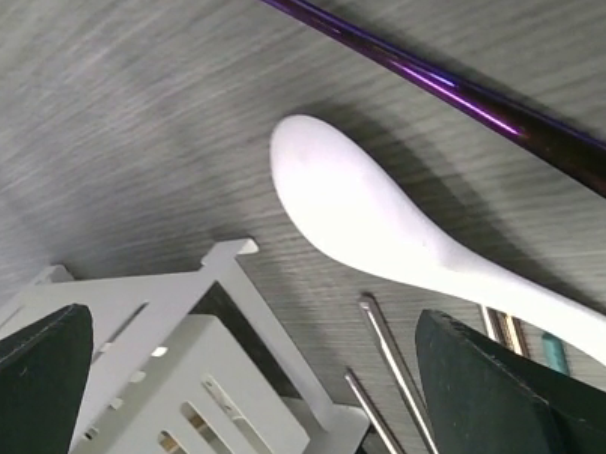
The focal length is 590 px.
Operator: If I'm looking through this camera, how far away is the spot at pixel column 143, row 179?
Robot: 9.3 inches
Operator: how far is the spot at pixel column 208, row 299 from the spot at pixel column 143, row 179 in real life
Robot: 2.4 inches
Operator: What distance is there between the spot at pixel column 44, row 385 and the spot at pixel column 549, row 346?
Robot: 5.5 inches
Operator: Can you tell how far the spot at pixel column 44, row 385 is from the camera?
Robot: 4.4 inches
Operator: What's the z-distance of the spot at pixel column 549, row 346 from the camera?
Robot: 7.0 inches
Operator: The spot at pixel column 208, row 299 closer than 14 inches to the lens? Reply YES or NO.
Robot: YES
